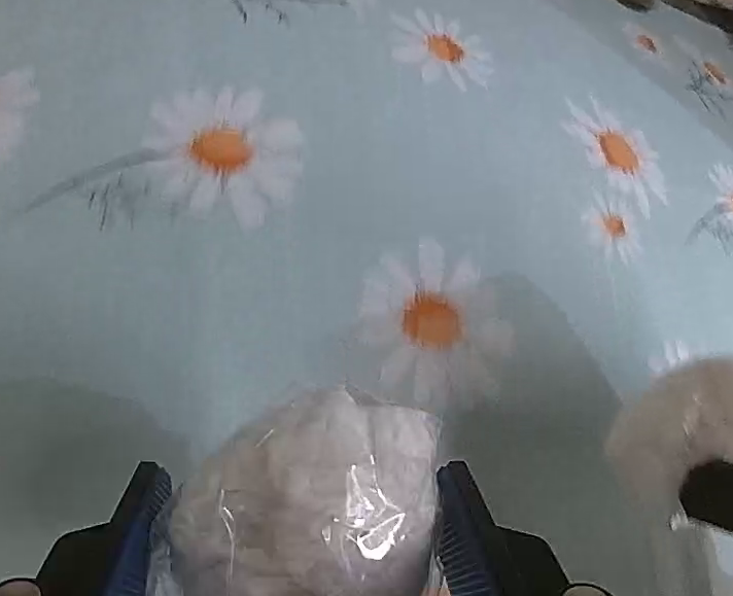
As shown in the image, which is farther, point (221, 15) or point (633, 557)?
point (221, 15)

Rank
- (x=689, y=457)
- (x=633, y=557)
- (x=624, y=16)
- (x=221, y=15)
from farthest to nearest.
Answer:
(x=624, y=16), (x=221, y=15), (x=633, y=557), (x=689, y=457)

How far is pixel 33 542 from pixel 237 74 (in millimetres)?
191

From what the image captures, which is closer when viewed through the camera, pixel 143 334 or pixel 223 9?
pixel 143 334

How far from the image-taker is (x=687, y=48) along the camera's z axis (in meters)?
0.406

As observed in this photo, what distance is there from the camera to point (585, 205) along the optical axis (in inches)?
11.12

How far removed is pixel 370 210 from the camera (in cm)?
23.8

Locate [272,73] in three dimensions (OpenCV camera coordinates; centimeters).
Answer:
(-3.8, -9.4, 25.2)

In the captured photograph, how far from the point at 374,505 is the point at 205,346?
11.6 cm

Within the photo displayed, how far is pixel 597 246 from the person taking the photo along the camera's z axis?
0.274 meters

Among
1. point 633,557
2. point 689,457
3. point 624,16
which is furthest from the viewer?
point 624,16

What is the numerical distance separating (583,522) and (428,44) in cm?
22.5

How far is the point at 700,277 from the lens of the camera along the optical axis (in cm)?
29.4

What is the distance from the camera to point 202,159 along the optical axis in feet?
0.731

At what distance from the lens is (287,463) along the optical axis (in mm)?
93

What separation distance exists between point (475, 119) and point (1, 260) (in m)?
0.207

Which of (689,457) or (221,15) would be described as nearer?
(689,457)

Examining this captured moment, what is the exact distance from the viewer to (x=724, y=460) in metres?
0.142

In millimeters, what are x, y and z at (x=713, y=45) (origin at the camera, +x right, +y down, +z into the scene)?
(285, -204, 432)

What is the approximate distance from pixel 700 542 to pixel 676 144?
0.737ft

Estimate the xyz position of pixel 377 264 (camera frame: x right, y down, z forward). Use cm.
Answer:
(0.4, -1.2, 22.9)

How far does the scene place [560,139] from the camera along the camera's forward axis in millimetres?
297

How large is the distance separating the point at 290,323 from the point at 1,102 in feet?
0.460
